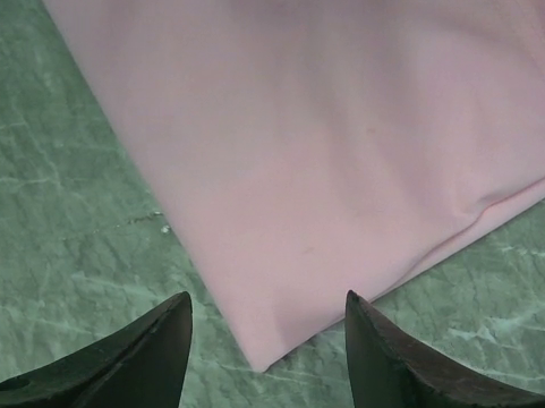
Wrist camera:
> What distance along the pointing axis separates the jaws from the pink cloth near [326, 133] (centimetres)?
9.4
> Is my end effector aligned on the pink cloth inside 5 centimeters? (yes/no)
Yes.
